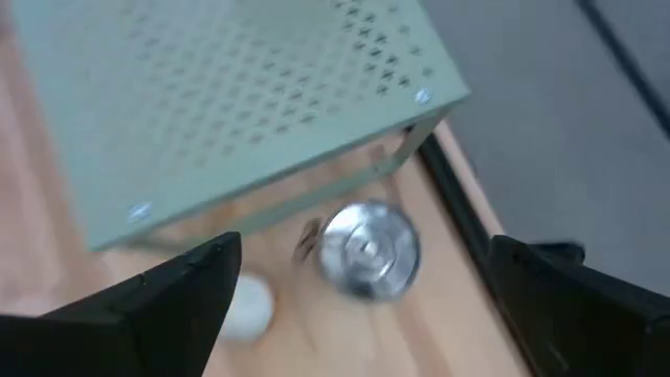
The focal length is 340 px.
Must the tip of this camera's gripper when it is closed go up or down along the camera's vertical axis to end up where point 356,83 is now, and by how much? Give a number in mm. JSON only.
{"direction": "up", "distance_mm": 82}

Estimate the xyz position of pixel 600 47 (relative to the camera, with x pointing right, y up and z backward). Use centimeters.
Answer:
(111.9, 60.2, -141.9)

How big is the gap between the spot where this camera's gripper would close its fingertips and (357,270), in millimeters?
142

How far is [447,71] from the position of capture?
0.684 ft

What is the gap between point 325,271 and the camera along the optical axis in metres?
0.245

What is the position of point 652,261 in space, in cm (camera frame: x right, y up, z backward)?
(116.1, -25.8, -123.2)

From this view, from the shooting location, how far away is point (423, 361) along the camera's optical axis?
1.042ft

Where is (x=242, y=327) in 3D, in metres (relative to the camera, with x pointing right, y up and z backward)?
(-0.076, -0.113, -0.281)

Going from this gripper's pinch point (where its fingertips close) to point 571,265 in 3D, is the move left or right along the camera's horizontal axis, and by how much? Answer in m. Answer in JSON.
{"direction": "right", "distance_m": 0.047}

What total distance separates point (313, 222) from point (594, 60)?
1.638m

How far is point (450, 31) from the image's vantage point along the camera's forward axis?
1.364 metres

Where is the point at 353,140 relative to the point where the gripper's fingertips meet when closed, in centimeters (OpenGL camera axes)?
(0.0, 4.7, -8.3)

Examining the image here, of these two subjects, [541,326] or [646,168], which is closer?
[541,326]

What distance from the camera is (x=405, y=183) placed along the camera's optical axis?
352 millimetres

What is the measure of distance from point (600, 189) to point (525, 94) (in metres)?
0.455

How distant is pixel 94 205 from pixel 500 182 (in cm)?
129.8

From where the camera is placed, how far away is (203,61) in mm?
195

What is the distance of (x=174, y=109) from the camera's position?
187mm

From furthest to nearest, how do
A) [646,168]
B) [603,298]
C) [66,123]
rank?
[646,168], [66,123], [603,298]

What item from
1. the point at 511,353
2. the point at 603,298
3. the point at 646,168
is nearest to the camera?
the point at 603,298

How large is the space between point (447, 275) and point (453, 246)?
30mm

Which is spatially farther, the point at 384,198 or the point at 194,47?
the point at 384,198

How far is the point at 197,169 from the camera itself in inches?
7.12

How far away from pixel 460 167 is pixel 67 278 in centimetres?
38.7

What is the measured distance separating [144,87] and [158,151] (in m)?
0.039

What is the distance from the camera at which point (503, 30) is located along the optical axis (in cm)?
139.1
